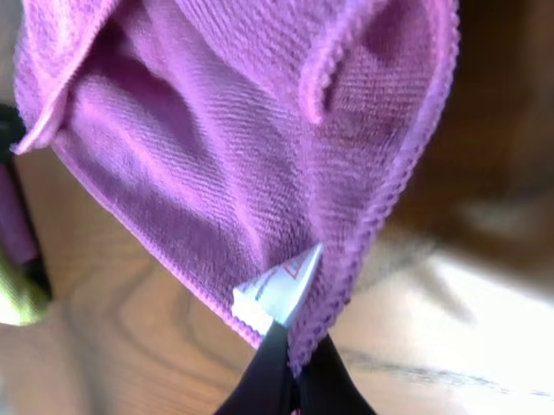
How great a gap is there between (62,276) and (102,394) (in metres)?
0.112

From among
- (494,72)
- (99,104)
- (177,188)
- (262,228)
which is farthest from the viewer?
(99,104)

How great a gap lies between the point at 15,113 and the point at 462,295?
27.1 centimetres

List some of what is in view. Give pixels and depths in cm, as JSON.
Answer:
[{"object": "white label", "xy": [272, 293], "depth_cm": 9.8}, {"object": "cloth", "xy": [226, 137], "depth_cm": 14.3}]

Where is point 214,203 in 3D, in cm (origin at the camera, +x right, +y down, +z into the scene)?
(-2.5, -0.2, 15.2)

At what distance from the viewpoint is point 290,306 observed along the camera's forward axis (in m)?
0.090

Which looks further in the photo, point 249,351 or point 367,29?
point 249,351

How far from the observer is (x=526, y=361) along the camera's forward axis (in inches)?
3.79

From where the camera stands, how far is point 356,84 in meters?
0.107

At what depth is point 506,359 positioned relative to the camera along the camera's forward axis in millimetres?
100

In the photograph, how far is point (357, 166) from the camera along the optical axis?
109mm

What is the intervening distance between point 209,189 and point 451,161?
92 mm

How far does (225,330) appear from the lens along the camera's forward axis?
186 mm

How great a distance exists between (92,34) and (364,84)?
0.137 metres

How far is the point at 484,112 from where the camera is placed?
0.089 m

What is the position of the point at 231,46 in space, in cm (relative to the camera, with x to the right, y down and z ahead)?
(-1.6, -5.7, 13.3)

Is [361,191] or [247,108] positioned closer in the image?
[361,191]

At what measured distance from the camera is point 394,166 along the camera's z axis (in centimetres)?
10.1
